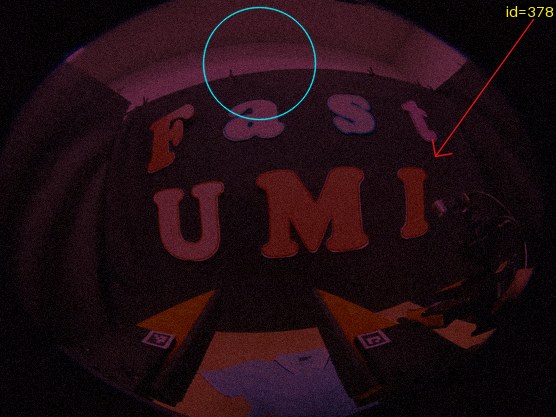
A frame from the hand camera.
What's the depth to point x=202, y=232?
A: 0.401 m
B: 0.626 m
B
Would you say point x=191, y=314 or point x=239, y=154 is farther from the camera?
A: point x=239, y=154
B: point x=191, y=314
A
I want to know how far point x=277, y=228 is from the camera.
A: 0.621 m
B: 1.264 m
A
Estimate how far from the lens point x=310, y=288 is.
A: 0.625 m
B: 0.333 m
A
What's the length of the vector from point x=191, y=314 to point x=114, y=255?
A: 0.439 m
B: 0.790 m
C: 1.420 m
B
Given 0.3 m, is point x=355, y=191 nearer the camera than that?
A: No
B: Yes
A
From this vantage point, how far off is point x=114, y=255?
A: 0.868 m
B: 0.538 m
B
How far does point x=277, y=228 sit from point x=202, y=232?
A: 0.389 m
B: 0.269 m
B
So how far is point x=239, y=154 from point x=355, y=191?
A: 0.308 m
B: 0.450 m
B
